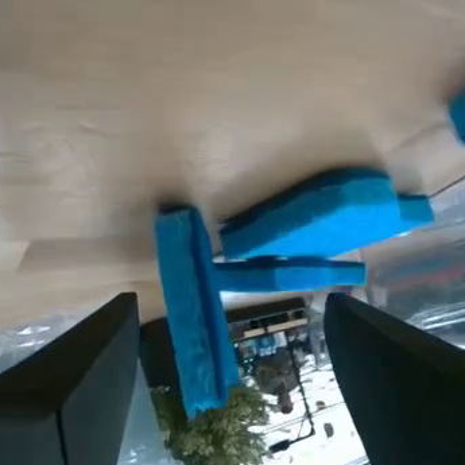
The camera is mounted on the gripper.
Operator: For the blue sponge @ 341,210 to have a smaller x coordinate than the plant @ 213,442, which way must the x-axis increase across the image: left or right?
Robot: Left
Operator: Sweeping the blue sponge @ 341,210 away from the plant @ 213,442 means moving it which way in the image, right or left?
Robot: Right
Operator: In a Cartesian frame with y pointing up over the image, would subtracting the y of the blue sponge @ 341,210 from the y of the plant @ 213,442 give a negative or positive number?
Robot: Negative
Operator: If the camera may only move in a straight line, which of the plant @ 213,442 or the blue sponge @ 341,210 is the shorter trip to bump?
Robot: The blue sponge
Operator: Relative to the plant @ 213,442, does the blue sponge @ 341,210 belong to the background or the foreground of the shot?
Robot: The foreground
